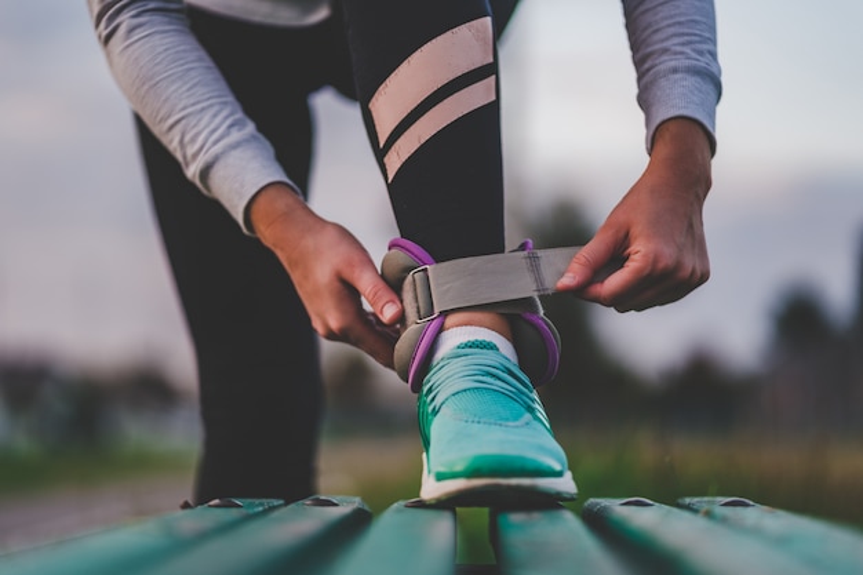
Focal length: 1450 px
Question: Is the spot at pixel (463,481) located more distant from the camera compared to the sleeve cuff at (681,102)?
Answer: nope

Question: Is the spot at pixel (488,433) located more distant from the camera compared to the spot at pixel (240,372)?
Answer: nope

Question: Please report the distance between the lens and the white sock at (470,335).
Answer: around 1.032 m

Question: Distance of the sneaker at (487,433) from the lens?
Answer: around 0.932 m

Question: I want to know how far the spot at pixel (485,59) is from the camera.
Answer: around 1.056 m

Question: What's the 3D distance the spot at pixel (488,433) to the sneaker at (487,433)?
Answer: around 0.001 m

